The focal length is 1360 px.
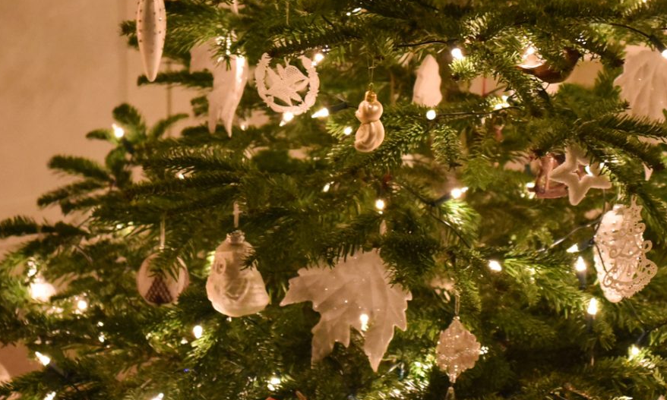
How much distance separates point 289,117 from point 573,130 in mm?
478

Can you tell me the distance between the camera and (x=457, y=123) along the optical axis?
1544mm

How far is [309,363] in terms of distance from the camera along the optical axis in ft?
5.50

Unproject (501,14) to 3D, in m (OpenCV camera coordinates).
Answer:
(0.17, -0.19, 1.42)

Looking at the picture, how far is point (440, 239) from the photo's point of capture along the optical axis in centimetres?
151

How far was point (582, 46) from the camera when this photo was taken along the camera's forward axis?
4.72 ft

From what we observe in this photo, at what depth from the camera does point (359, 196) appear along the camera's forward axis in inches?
57.6

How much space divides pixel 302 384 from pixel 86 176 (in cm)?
45

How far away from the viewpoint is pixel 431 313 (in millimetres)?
1586

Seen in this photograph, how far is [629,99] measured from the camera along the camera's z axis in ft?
4.83

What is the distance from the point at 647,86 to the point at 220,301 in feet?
1.69

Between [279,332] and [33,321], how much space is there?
30 cm

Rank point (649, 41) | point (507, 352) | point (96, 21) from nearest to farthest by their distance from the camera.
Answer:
point (649, 41)
point (507, 352)
point (96, 21)

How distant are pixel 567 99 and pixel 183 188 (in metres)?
0.51

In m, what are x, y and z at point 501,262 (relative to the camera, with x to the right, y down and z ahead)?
(0.19, 0.07, 1.57)

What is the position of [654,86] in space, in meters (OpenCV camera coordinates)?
(0.35, -0.12, 1.46)

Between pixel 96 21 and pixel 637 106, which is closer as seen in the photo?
pixel 637 106

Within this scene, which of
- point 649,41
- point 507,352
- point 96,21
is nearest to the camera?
point 649,41

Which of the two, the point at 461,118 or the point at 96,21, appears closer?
the point at 461,118

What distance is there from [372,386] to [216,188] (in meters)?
0.30

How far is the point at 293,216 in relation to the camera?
1.46m

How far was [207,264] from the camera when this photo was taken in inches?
68.7
